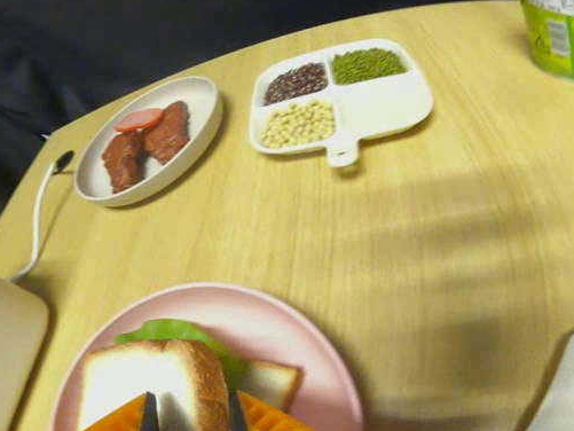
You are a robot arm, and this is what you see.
Has the pink plate @ (299, 334) got more than 4 inches of space between it and the camera? Write 1 for yes and 0 for no.
1
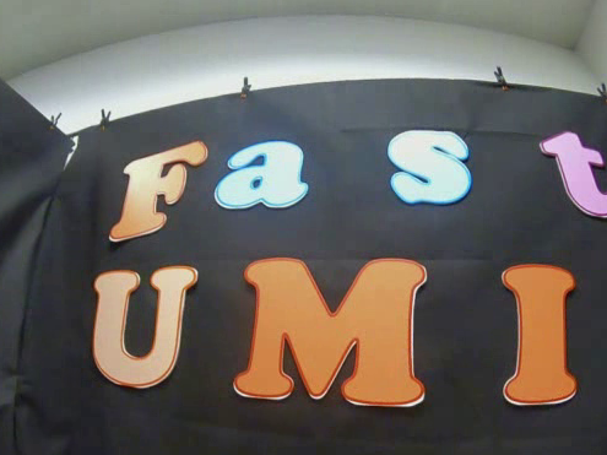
Has the surface at (296, 242) got more than 77 inches of space between it and the camera? Write 1 for yes and 0 for no.
0
